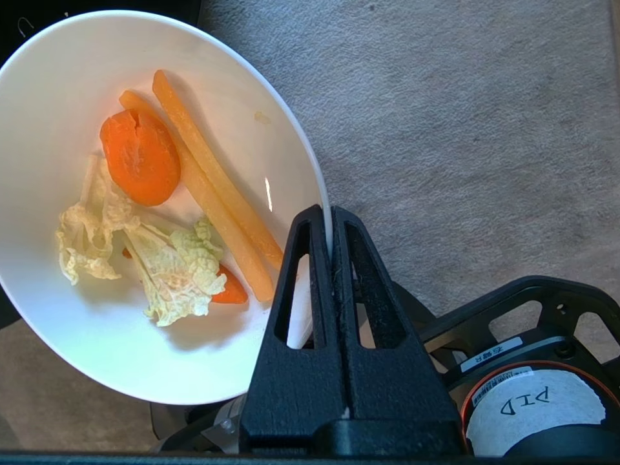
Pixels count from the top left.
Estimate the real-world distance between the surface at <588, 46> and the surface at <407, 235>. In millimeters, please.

407

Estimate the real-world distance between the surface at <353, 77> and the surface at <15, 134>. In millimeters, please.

642

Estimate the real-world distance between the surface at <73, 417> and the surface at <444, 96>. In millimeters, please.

1137

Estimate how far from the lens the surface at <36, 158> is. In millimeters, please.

145

